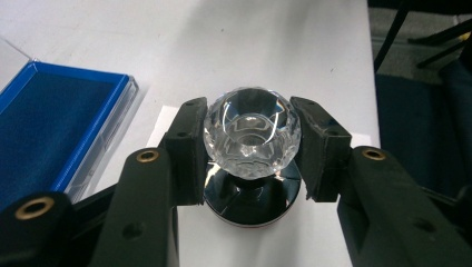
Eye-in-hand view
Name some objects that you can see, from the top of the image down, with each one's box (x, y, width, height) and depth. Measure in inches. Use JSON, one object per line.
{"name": "black chair", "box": [376, 41, 96, 156], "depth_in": 9.9}
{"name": "blue ink pad", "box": [0, 61, 138, 149], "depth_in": 6.2}
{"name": "white paper sheet", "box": [147, 106, 225, 42], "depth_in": 6.9}

